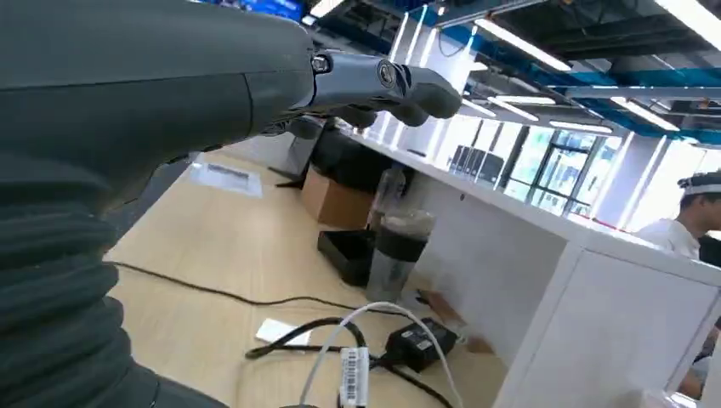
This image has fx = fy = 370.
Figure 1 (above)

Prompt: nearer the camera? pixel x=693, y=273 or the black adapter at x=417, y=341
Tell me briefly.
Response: Pixel x=693, y=273 is nearer the lens.

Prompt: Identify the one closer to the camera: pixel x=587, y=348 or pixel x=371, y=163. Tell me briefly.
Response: Looks like pixel x=587, y=348.

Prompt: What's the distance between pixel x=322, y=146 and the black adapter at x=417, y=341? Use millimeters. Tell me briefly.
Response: About 613 millimetres, straight-line.

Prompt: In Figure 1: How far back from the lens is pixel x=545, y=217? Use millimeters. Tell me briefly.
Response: Maybe 308 millimetres.

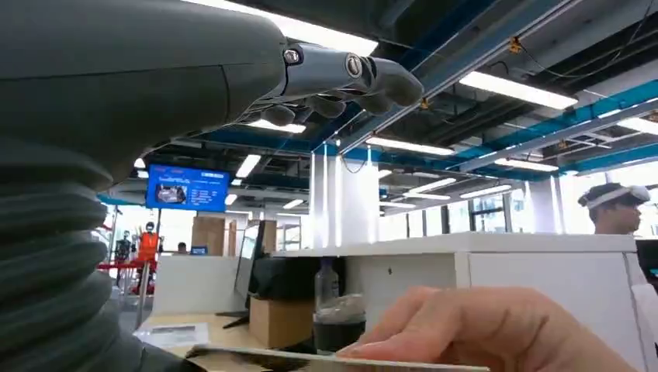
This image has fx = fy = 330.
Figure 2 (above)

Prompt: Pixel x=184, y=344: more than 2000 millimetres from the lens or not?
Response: Nope

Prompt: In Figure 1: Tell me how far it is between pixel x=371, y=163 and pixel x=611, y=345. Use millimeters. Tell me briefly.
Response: ~658 millimetres

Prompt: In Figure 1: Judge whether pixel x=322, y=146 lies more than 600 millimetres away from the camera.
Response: Yep

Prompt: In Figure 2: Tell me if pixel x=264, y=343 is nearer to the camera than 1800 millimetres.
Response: Yep

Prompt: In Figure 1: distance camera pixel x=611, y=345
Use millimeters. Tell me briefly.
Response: Maybe 343 millimetres.

